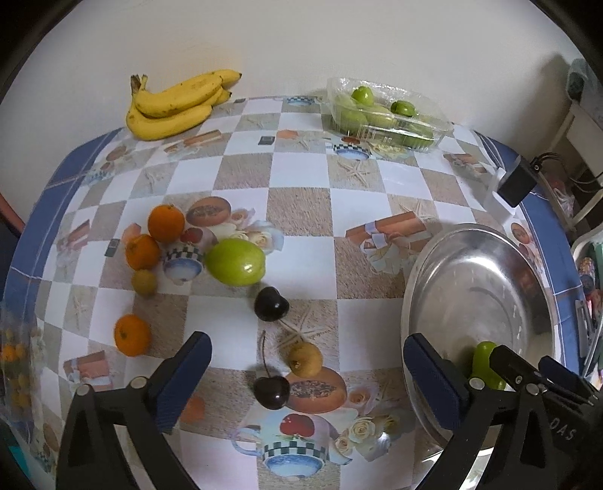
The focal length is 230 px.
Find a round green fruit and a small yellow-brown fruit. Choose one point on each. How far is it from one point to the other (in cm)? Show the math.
Round green fruit: pixel (236, 261), depth ≈ 17.3 cm
Small yellow-brown fruit: pixel (305, 359), depth ≈ 15.4 cm
Gap in the image plane ≈ 8.8 cm
Depth gap = 17.3 − 15.4 = 1.9 cm
Straight-line distance = √(gap in the image plane² + depth gap²) = √(8.8² + 1.9²) = 9.0 cm
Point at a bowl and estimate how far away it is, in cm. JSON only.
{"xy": [471, 271], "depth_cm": 21.0}
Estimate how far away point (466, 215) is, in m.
0.247
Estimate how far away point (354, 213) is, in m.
0.233
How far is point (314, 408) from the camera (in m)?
0.156
